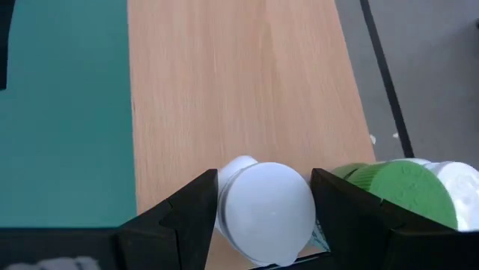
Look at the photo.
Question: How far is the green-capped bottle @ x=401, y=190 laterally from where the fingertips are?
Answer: right: 0.054m

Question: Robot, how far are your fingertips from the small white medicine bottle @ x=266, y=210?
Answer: ~0.019m

